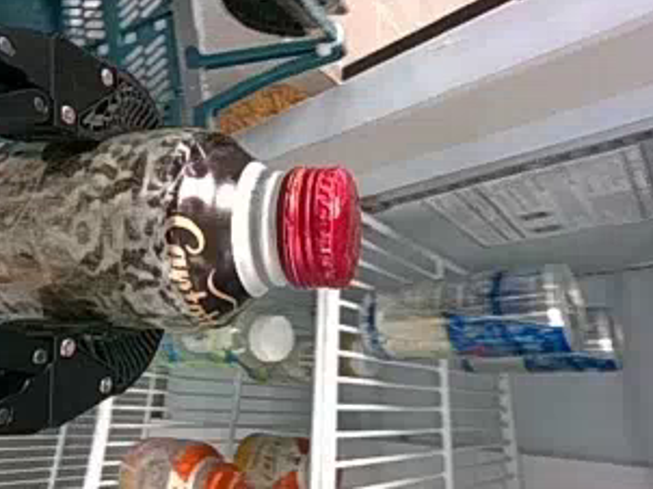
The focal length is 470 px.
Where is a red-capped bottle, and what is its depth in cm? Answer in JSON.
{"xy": [143, 230], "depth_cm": 12.3}
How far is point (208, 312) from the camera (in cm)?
13.3
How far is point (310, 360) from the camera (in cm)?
53.4
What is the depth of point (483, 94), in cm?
24.3
